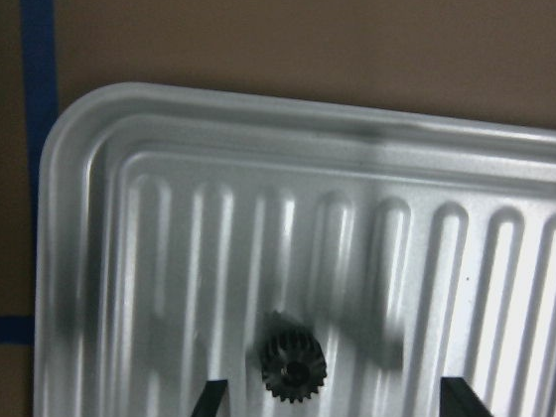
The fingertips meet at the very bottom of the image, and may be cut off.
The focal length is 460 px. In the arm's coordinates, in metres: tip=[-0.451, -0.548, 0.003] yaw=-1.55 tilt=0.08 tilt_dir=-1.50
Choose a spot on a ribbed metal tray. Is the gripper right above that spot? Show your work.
Ribbed metal tray: at (128, 241)
Going straight down, the gripper lands at: (332, 396)
Error right in the image ≈ -0.067 m
Error up in the image ≈ 0.057 m
Image right, in the arm's axes = (cos(yaw), sin(yaw)) = (cos(-1.55), sin(-1.55)) = (0.021, -1.000)
Image up, in the arm's axes = (-sin(yaw), cos(yaw)) = (1.000, 0.021)
Move = error right · image right + error up · image up = -0.067 · (0.021, -1.000) + 0.057 · (1.000, 0.021) = (0.056, 0.068) m
Target = tip + move = (-0.451, -0.548) + (0.056, 0.068) = (-0.395, -0.480) m
Distance to move = √(0.056² + 0.068²) = 0.088 m
Lined up (within 0.02 m)? 0.088 ≥ 0.02, so no
